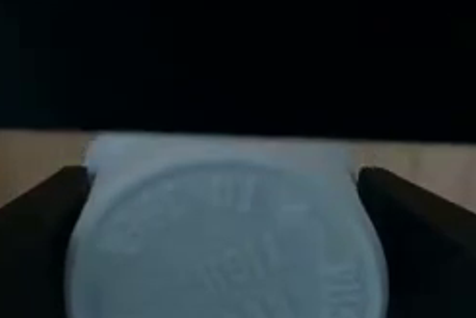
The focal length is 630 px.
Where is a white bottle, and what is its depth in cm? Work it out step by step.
Pixel: (220, 290)
Edges: (67, 277), (388, 291)
Size in the image = sqrt((388 - 67)**2 + (291 - 277)**2) = 321 px
Actual size ~ 4.3 cm
Depth = focal length * actual size / size in the image = 630 * 4.3 / 321 = 8.4 cm
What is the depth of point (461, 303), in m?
0.076
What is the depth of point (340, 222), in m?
0.081
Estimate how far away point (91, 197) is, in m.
0.087
